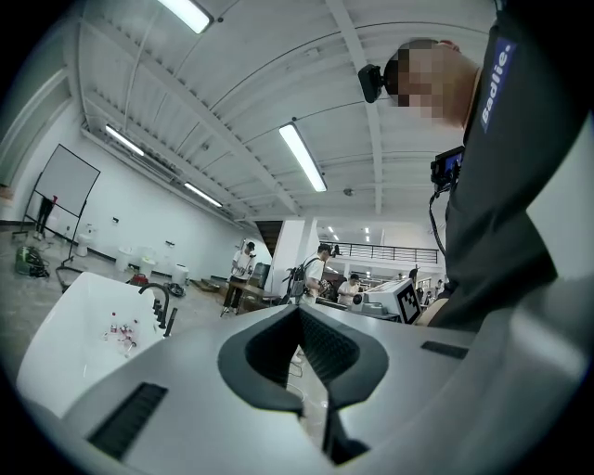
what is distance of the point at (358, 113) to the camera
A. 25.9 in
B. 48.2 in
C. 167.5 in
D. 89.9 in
B
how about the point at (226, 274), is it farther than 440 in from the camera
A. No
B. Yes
A
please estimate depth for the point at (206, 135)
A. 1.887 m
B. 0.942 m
A
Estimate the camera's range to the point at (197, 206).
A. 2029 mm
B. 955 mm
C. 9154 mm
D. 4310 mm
D
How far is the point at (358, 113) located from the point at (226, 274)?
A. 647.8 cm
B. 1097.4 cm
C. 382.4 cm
A
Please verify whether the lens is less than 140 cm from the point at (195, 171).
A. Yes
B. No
B
